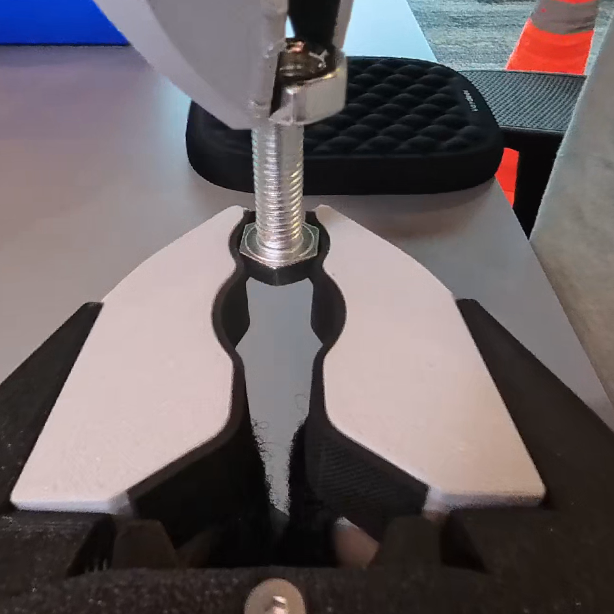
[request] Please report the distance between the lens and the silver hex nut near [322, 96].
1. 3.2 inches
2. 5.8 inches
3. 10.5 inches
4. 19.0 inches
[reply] 1
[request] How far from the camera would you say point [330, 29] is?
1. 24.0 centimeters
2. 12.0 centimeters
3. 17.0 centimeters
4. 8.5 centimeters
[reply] 4
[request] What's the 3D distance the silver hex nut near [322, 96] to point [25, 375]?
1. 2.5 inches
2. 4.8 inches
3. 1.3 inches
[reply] 1
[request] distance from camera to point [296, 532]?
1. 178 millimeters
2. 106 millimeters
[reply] 1
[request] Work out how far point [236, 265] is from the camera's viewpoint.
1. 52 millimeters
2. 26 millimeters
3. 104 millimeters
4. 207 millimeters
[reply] 3
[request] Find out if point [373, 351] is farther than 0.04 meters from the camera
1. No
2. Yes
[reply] 2
